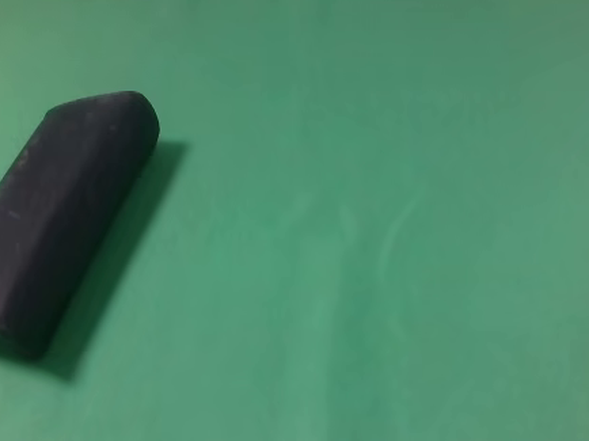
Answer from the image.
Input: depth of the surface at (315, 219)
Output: 47.8 cm
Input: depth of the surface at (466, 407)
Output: 39.2 cm
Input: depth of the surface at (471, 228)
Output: 47.1 cm
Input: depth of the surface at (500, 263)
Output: 45.2 cm
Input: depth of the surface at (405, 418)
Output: 38.7 cm
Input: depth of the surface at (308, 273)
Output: 44.9 cm
